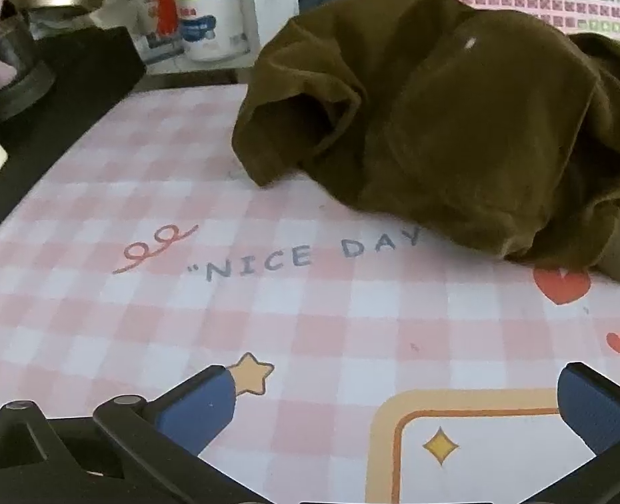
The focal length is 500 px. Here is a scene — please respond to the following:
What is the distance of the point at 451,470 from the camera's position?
0.187 m

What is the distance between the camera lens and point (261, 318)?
10.40 inches

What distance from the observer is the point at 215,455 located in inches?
8.14

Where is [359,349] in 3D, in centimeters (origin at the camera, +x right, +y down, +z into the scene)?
(2.4, 4.8, 24.1)

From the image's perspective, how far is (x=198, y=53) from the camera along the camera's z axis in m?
0.553

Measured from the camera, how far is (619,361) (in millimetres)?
208

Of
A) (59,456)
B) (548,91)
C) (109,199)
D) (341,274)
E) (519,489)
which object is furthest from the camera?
(109,199)

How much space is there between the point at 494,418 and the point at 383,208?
0.145 m

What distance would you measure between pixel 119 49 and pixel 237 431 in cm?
47.8

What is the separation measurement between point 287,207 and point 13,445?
0.264 metres

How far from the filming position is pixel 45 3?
0.492 m

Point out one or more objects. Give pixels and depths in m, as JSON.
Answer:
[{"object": "crumpled olive-brown soft-knit garment", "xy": [463, 123], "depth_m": 0.256}]

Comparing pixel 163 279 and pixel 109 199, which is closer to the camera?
pixel 163 279

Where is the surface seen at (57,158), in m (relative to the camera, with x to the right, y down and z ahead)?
(-0.248, -0.088, 0.435)

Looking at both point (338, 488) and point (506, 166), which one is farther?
point (506, 166)

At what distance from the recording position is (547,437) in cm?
18.9

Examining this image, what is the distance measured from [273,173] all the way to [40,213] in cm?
20.3

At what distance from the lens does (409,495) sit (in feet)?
0.598
